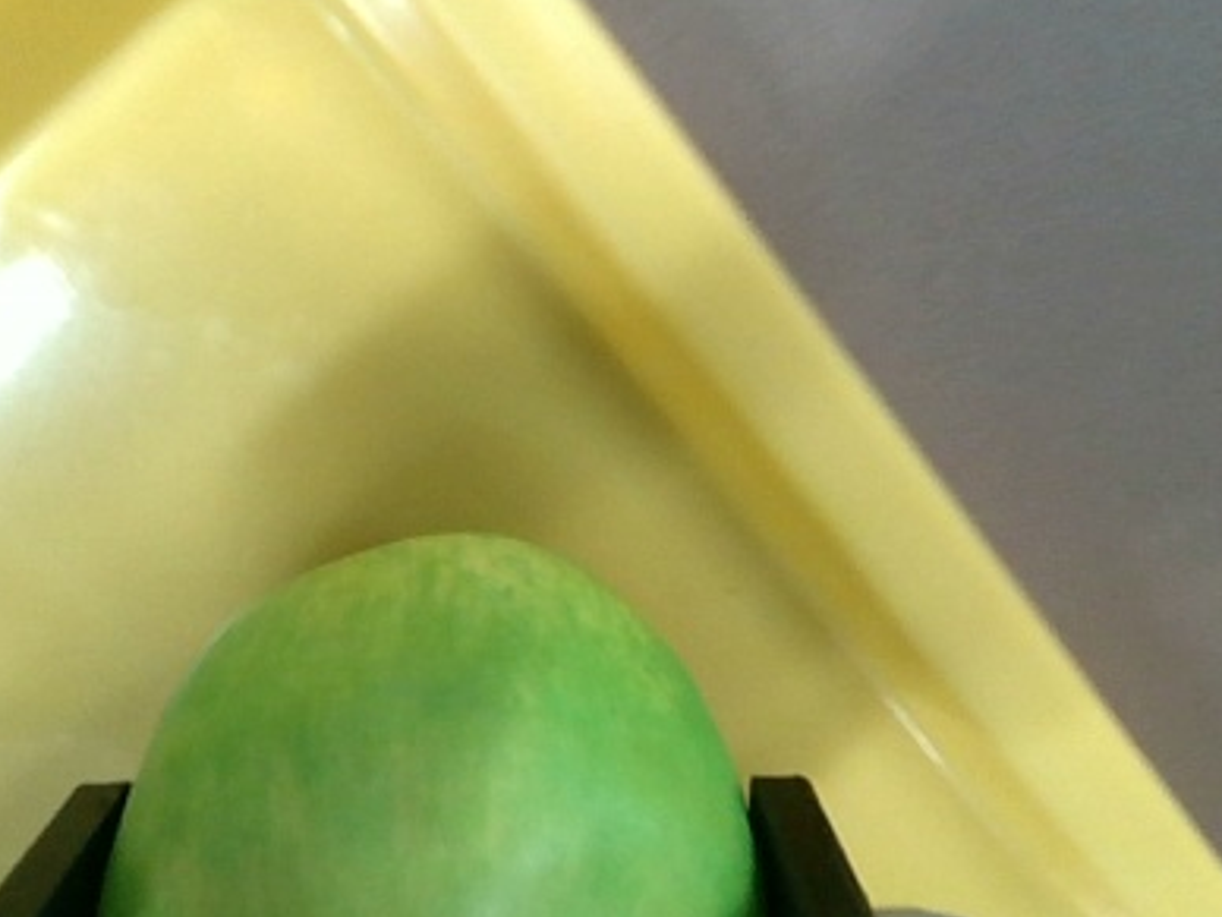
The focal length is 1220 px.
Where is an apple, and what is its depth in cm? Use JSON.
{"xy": [429, 880], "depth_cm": 11.6}
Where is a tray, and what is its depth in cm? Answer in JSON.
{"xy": [171, 219], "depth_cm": 16.2}
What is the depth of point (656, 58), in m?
0.16
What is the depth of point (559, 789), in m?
0.12
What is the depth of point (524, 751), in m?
0.12
